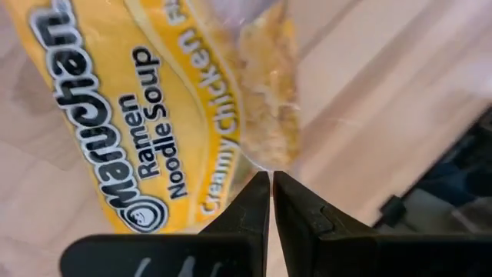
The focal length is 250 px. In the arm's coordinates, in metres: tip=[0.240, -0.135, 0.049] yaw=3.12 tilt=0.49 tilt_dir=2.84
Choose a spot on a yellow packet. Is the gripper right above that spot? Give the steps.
Yellow packet: at (166, 115)
Going straight down, the gripper lands at: (250, 163)
Error right in the picture ≈ -0.036 m
Error up in the picture ≈ 0.030 m
Picture right, in the arm's axes = (cos(yaw), sin(yaw)) = (cos(3.12), sin(3.12)) = (-1.000, 0.022)
Picture up, in the arm's axes = (-sin(yaw), cos(yaw)) = (-0.022, -1.000)
Move = error right · picture right + error up · picture up = -0.036 · (-1.000, 0.022) + 0.030 · (-0.022, -1.000) = (0.035, -0.031) m
New position = tip + move = (0.240, -0.135) + (0.035, -0.031) = (0.275, -0.166) m
Length of the move = √(0.035² + (-0.031)²) = 0.047 m
Lined up (within 0.02 m)? 0.047 ≥ 0.02, so no
